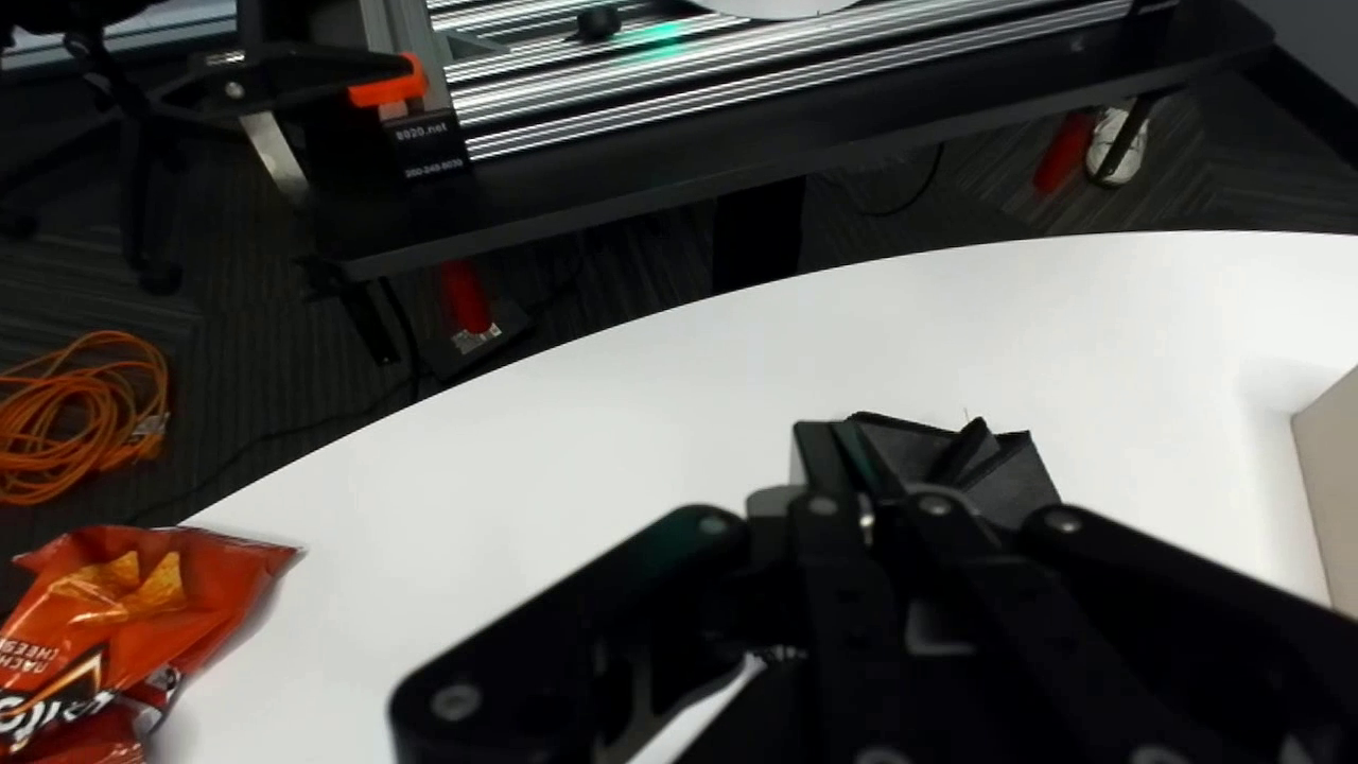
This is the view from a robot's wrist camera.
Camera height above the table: 0.381 metres
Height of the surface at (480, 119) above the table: 0.116 metres
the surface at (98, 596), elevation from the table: 0.023 metres
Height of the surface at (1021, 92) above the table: 0.093 metres
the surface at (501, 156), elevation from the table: 0.092 metres
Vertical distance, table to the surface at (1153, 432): 0.000 metres
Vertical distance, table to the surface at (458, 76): 0.127 metres
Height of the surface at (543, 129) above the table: 0.102 metres
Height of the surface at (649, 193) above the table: 0.088 metres
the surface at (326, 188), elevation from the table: 0.091 metres
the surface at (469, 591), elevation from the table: 0.000 metres
